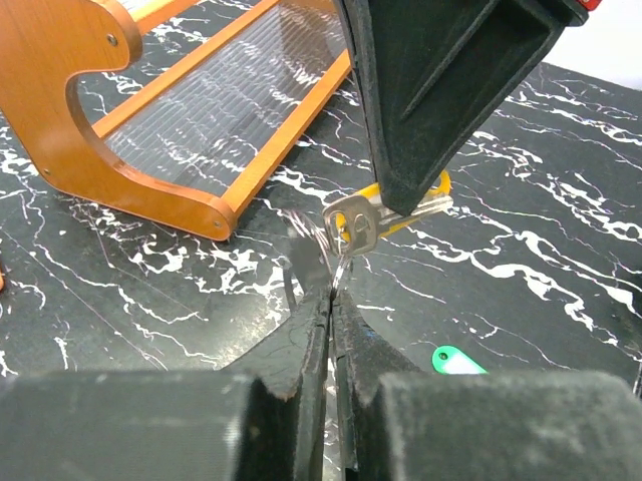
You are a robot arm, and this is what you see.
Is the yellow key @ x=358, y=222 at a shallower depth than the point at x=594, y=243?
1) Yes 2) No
1
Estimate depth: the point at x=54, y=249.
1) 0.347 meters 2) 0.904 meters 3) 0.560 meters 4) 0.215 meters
1
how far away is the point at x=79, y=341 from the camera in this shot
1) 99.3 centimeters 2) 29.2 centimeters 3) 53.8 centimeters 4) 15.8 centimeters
2
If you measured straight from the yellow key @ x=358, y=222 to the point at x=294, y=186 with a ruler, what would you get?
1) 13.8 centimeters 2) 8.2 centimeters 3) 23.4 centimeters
3
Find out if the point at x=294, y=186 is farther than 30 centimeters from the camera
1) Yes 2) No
1
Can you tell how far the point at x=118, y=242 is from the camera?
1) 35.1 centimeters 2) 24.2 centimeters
1
